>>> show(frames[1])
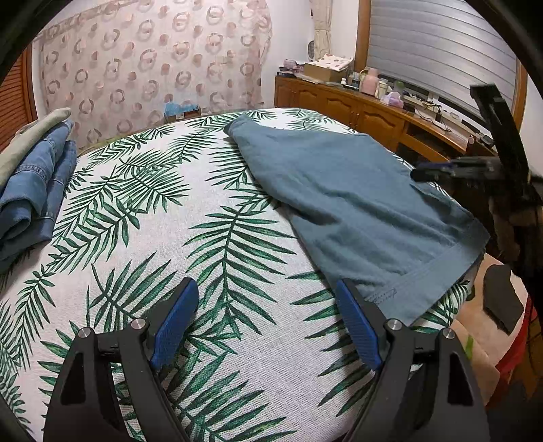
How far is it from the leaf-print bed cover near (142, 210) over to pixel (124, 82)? 75.8 inches
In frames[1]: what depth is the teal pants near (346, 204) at 6.8 inches
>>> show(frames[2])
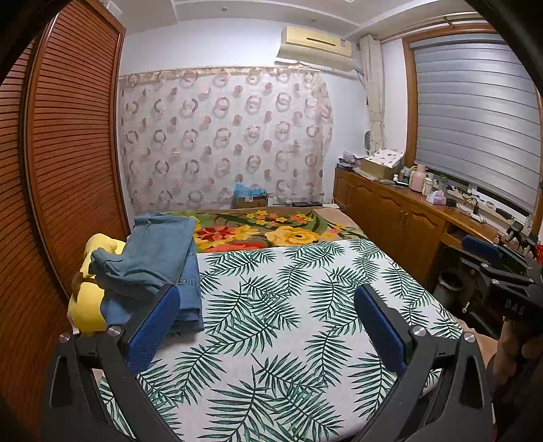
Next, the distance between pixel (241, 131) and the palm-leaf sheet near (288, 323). 76.3 inches
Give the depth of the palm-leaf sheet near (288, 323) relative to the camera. 13.3 inches
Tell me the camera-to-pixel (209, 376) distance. 9.3 inches
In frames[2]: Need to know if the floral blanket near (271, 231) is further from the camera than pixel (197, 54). no
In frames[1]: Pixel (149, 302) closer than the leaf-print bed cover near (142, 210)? yes
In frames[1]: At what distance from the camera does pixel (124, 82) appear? 45.1 inches
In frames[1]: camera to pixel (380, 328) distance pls 2.8 inches
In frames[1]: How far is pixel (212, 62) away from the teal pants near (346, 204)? 79.0 inches
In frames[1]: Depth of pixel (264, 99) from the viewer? 74.8 inches
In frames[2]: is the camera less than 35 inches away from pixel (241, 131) no
